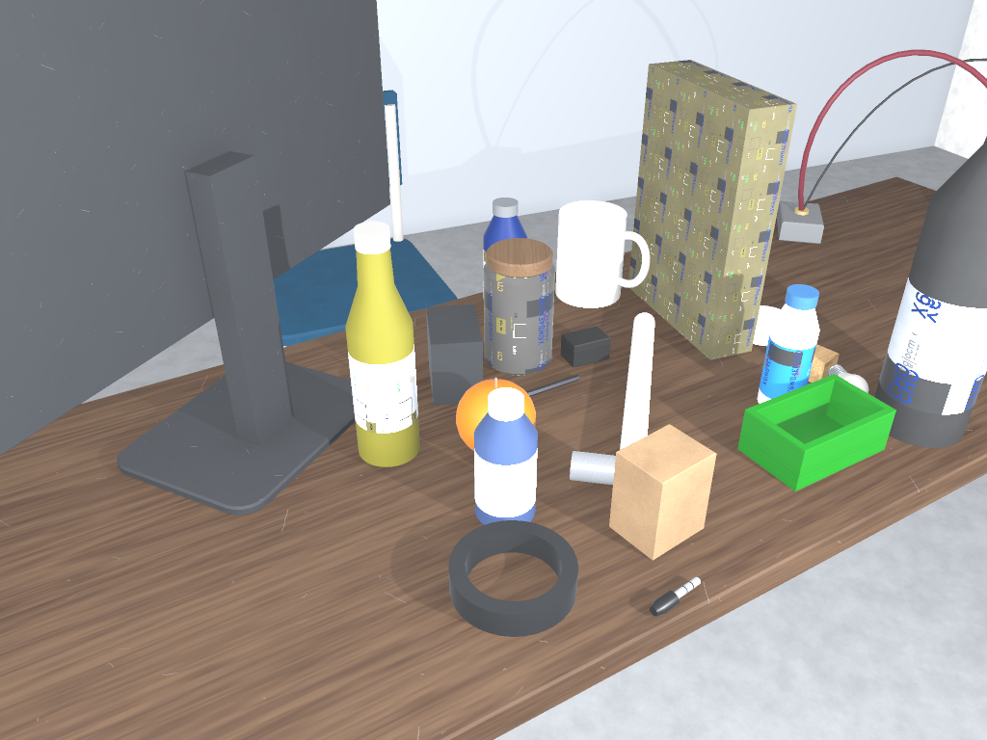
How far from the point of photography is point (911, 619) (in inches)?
72.13

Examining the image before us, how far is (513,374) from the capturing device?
3.147ft

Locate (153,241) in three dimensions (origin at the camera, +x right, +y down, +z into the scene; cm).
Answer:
(-27.0, -10.2, 69.5)

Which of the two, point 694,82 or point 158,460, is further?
point 694,82

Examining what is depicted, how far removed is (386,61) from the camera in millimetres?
3122

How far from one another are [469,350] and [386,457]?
141 millimetres

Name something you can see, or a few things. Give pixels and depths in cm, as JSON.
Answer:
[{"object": "tray", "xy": [812, 422], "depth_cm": 88.5}]

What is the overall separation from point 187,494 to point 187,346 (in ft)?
6.919

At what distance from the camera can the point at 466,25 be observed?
124.80 inches

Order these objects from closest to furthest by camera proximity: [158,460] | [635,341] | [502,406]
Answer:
[502,406] → [158,460] → [635,341]

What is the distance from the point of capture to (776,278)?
1163 mm

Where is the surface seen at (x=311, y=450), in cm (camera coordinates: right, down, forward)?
(-17.4, 7.7, 83.6)

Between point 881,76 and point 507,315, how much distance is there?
3.840m

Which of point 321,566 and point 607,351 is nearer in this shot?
point 321,566

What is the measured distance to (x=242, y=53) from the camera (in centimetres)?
73.4

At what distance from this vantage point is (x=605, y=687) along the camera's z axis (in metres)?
1.690

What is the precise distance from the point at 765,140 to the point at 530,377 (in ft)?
1.122

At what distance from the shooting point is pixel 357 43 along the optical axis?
875mm
